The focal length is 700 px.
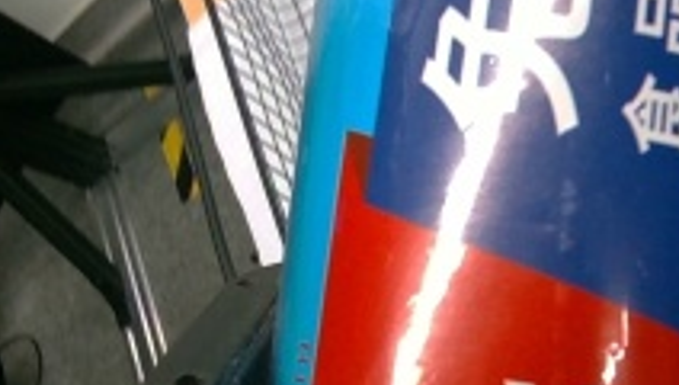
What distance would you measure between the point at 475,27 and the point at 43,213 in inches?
50.41

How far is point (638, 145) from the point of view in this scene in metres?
0.058

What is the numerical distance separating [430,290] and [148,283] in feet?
4.057

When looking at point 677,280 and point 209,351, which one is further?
point 209,351

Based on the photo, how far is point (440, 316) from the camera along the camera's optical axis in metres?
0.060

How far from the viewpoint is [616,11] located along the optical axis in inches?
2.34

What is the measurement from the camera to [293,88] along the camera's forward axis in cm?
37.7

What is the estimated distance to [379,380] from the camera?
0.202 feet

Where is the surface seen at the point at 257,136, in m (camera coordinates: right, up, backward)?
(-0.041, 0.028, -0.380)

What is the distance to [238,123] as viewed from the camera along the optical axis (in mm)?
397

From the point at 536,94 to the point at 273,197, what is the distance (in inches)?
11.93

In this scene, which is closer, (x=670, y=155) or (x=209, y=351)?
(x=670, y=155)

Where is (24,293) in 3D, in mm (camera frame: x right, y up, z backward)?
(-604, -201, -1438)

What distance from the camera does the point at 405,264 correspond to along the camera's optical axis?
0.204 ft

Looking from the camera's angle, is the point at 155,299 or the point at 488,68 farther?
the point at 155,299

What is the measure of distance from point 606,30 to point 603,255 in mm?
20

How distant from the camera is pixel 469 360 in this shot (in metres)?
0.058

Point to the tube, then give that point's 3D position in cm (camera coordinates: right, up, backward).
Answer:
(568, 267), at (1.9, -0.6, -5.7)
